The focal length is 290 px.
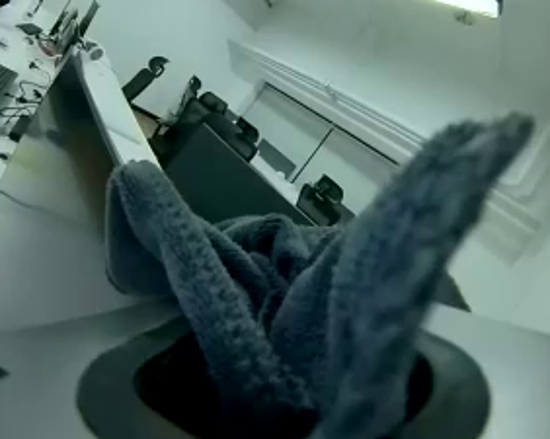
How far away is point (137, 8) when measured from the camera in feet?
11.569

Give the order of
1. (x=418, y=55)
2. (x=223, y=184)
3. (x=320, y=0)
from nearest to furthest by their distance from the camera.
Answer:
(x=223, y=184), (x=418, y=55), (x=320, y=0)

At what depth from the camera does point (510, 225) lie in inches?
93.73

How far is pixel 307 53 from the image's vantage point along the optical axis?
404.2 cm

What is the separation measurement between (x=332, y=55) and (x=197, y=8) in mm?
2504

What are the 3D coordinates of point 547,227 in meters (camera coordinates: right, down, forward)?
(2.368, 0.221, 2.077)

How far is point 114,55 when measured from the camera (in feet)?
12.409

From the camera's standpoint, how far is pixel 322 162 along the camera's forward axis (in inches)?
159.72

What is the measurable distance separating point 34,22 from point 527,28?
14.583 ft

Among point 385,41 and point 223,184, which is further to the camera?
point 385,41

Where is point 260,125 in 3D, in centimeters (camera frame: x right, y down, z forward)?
(-26.6, -159.5, 490.8)

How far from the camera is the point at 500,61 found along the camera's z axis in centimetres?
227.3

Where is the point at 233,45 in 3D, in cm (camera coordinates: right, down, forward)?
(-84.0, -319.9, 485.0)

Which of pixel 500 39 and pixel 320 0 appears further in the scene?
pixel 320 0

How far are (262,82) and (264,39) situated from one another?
0.824 metres

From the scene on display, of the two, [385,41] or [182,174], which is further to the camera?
[385,41]

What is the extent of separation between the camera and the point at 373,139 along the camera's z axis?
3452mm

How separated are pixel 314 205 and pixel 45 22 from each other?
3.212 metres

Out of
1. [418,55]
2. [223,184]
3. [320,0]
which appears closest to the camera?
[223,184]

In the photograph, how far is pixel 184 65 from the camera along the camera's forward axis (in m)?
4.565

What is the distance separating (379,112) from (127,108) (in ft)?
8.024

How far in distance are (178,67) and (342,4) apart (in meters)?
2.963

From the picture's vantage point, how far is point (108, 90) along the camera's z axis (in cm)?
191.2
